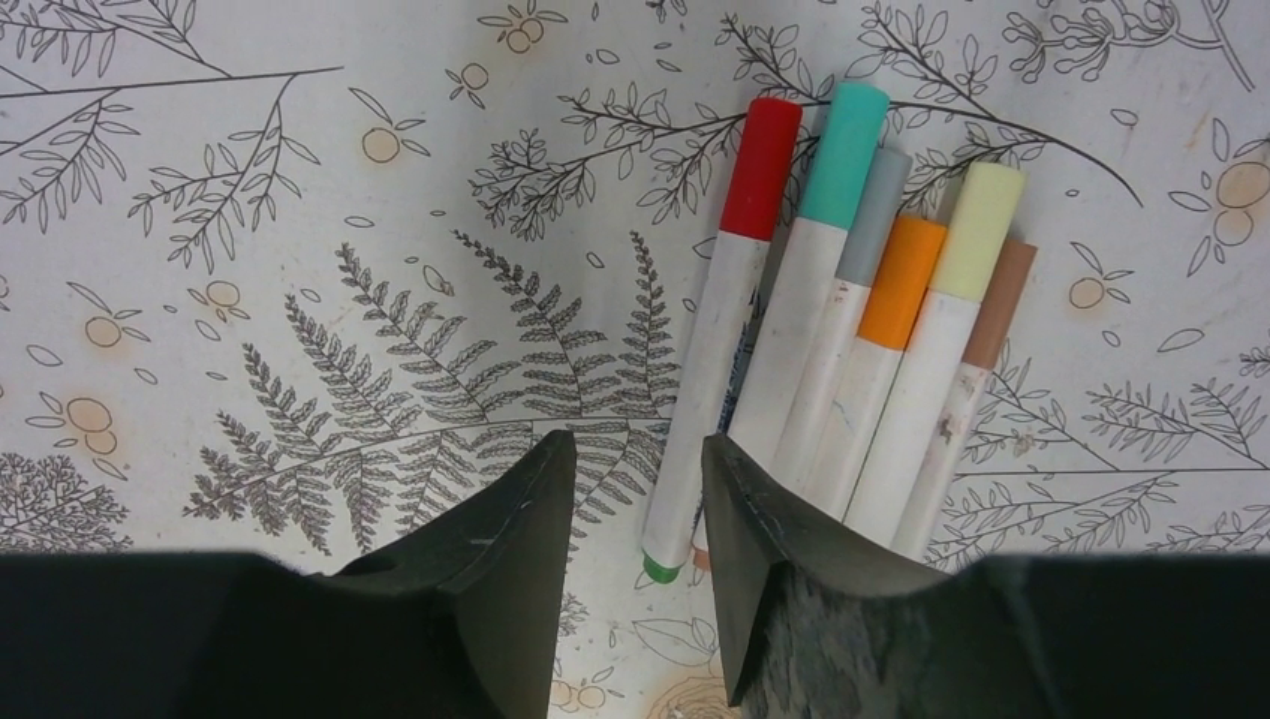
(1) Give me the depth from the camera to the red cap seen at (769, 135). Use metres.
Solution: 0.143 m
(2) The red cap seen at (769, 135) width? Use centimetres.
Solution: 1.2 cm
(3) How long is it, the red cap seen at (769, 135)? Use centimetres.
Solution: 3.0 cm
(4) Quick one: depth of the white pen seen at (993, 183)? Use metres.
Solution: 0.145 m
